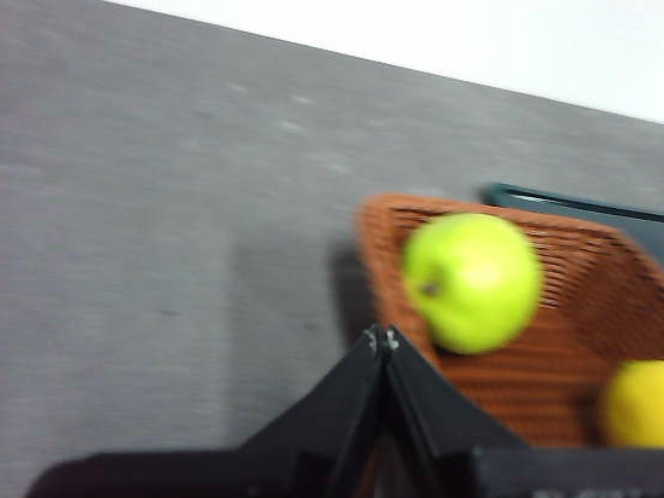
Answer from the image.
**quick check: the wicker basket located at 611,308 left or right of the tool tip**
right

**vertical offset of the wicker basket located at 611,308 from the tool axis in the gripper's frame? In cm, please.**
9.5 down

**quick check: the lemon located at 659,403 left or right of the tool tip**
right

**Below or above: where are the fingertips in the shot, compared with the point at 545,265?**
below

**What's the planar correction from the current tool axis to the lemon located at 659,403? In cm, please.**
12.3 right / 8.5 down

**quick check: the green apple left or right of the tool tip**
right

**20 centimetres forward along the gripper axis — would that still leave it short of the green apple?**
no

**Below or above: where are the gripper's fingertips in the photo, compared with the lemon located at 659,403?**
above

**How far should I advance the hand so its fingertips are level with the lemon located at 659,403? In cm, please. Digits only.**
8.9

